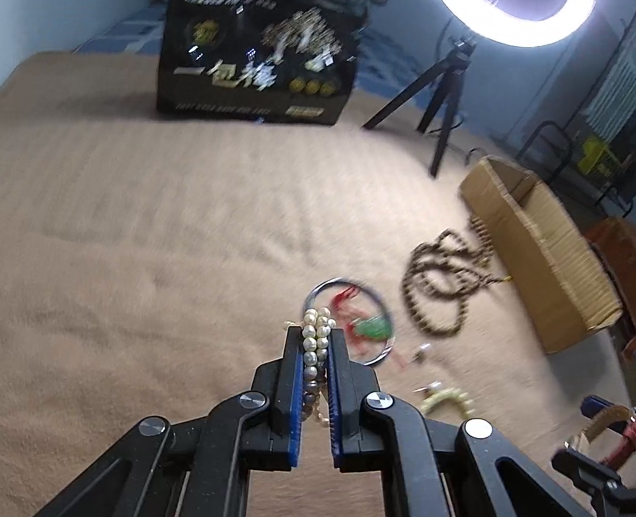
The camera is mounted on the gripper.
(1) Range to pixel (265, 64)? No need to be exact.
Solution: The depth of pixel (265, 64) is 12 inches.
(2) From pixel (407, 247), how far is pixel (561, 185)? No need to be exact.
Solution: The estimated distance from pixel (561, 185) to pixel (407, 247) is 90 inches.
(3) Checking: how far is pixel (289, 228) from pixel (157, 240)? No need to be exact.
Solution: Pixel (289, 228) and pixel (157, 240) are 4 inches apart.
